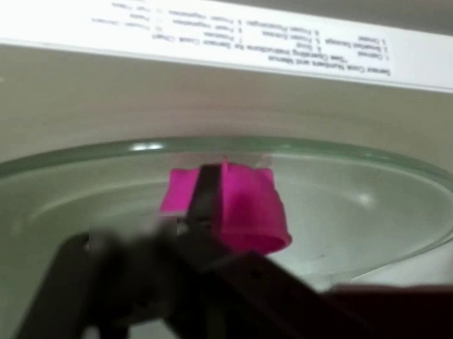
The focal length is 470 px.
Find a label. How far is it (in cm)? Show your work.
Location: (191, 28)
Endpoints: (91, 15), (390, 55)
Apparent size = √((390 - 91)² + (55 - 15)²) = 302 px
Actual size ≈ 12.1 cm
Depth = focal length × actual size / apparent size = 470 × 12.1 / 302 = 18.8 cm
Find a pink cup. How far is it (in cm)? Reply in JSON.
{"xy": [250, 230], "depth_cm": 18.6}
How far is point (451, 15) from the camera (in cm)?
24.4
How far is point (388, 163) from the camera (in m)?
0.219
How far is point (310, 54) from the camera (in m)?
0.188
